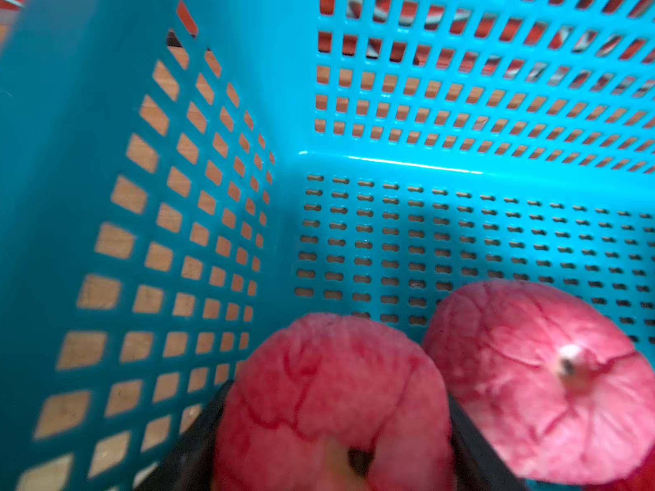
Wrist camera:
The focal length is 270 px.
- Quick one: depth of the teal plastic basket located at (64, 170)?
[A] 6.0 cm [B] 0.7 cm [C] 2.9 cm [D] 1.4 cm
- A
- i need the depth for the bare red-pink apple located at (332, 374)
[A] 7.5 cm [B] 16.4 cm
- A
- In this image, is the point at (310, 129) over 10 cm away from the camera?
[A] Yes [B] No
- A
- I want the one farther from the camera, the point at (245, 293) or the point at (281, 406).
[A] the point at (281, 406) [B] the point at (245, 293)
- B
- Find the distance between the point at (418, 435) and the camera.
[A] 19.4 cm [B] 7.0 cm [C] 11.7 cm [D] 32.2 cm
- B
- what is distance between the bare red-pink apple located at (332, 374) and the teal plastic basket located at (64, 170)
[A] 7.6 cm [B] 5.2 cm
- A
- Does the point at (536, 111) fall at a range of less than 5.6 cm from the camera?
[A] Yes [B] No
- B
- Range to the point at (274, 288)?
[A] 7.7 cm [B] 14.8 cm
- B
